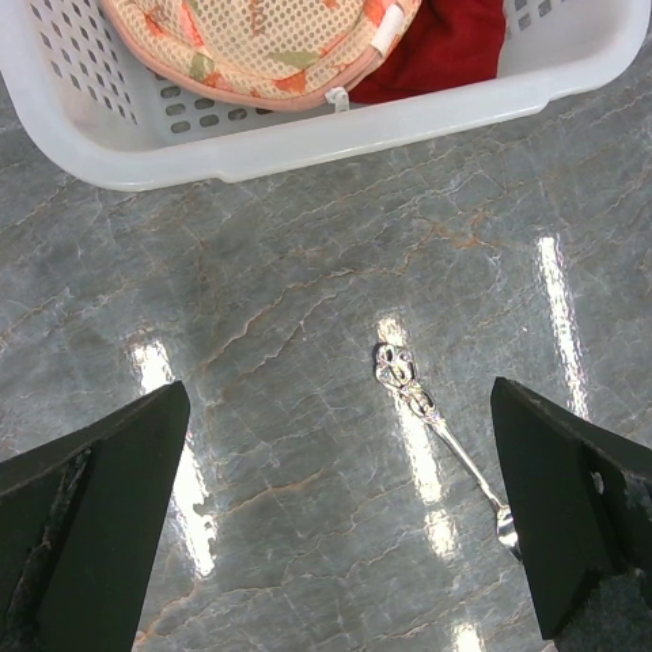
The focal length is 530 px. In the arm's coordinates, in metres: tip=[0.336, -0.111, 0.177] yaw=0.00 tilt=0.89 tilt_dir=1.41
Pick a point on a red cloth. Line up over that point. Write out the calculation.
Red cloth: at (450, 46)
Going straight down, the gripper lands at: (286, 359)
Offset right in the image ~ 0.080 m
Offset up in the image ~ 0.162 m
Image right, in the arm's axes = (cos(yaw), sin(yaw)) = (cos(0.00), sin(0.00)) = (1.000, 0.000)
Image up, in the arm's axes = (-sin(yaw), cos(yaw)) = (0.000, 1.000)
Move = offset right * image right + offset up * image up = 0.080 * (1.000, 0.000) + 0.162 * (0.000, 1.000) = (0.080, 0.162) m
Target = tip + move = (0.336, -0.111) + (0.080, 0.162) = (0.416, 0.051) m
Distance to move = sqrt(0.080**2 + 0.162**2) = 0.181 m
Already lined up (within 0.02 m)? 0.181 >= 0.02, so no
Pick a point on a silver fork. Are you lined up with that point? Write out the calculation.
Silver fork: at (395, 366)
Going straight down, the gripper lands at: (286, 359)
Offset right in the image ~ 0.067 m
Offset up in the image ~ -0.006 m
Image right, in the arm's axes = (cos(yaw), sin(yaw)) = (cos(0.00), sin(0.00)) = (1.000, 0.000)
Image up, in the arm's axes = (-sin(yaw), cos(yaw)) = (0.000, 1.000)
Move = offset right * image right + offset up * image up = 0.067 * (1.000, 0.000) + (-0.006) * (0.000, 1.000) = (0.067, -0.006) m
Target = tip + move = (0.336, -0.111) + (0.067, -0.006) = (0.403, -0.117) m
Distance to move = sqrt(0.067**2 + (-0.006)**2) = 0.067 m
Lined up (within 0.02 m)? 0.067 >= 0.02, so no
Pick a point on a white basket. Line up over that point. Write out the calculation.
White basket: at (112, 122)
Going straight down, the gripper lands at: (286, 359)
Offset right in the image ~ -0.082 m
Offset up in the image ~ 0.109 m
Image right, in the arm's axes = (cos(yaw), sin(yaw)) = (cos(0.00), sin(0.00)) = (1.000, 0.000)
Image up, in the arm's axes = (-sin(yaw), cos(yaw)) = (0.000, 1.000)
Move = offset right * image right + offset up * image up = -0.082 * (1.000, 0.000) + 0.109 * (0.000, 1.000) = (-0.082, 0.109) m
Target = tip + move = (0.336, -0.111) + (-0.082, 0.109) = (0.254, -0.002) m
Distance to move = sqrt((-0.082)**2 + 0.109**2) = 0.136 m
Already lined up (within 0.02 m)? 0.136 >= 0.02, so no
